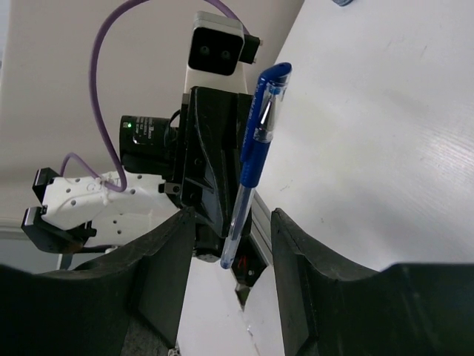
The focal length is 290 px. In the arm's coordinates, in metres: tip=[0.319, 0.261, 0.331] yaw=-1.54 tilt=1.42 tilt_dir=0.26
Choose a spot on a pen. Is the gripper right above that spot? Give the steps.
Pen: at (252, 175)
Spot straight below the gripper: right of the image
Offset right in the image ≈ 0.016 m, ignoring height (the point only appears left of the landing spot because of the viewpoint)
Offset up in the image ≈ 0.015 m
Image right, in the arm's axes = (cos(yaw), sin(yaw)) = (cos(-1.54), sin(-1.54)) = (0.031, -1.000)
Image up, in the arm's axes = (-sin(yaw), cos(yaw)) = (1.000, 0.031)
Move = offset right × image right + offset up × image up = 0.016 × (0.031, -1.000) + 0.015 × (1.000, 0.031) = (0.015, -0.016) m
Goal = tip + move = (0.319, 0.261) + (0.015, -0.016) = (0.334, 0.245) m
Length of the move = √(0.015² + (-0.016)²) = 0.022 m
Lined up (within 0.02 m)? 0.022 ≥ 0.02, so no
